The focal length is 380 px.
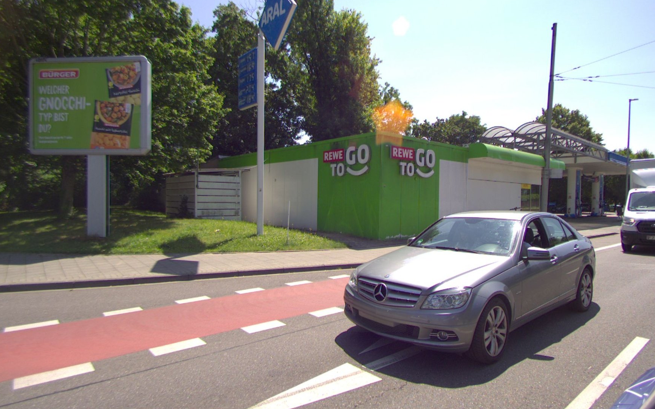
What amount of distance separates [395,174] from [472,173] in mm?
5697

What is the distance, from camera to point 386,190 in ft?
44.0

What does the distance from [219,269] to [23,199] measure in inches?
1136

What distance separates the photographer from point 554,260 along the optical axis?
178 inches

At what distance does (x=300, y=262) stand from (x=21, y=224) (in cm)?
1172

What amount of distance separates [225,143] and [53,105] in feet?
68.1

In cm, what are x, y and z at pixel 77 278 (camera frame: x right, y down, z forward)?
(-481, 137, 734)

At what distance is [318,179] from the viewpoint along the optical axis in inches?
628

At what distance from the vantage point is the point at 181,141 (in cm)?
1400

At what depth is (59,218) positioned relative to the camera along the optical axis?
14430 millimetres

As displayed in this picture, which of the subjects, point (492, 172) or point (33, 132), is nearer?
point (33, 132)

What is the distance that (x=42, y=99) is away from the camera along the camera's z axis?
38.6ft

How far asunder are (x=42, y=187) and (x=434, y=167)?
2911 centimetres

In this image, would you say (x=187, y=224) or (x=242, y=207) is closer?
(x=187, y=224)

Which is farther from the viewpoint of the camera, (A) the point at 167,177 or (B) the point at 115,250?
(A) the point at 167,177

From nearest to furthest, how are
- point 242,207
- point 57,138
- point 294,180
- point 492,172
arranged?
point 57,138 < point 294,180 < point 492,172 < point 242,207

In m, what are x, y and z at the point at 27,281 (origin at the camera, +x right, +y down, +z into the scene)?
(-5.61, 1.38, 7.16)

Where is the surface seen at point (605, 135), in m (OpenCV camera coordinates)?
(44.61, -10.61, 59.19)

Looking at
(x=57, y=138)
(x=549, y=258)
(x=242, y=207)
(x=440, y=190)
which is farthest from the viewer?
(x=242, y=207)

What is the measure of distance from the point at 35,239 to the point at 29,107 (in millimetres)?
3990

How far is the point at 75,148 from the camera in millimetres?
11657

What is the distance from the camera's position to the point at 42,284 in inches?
276

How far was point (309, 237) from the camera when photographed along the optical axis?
499 inches
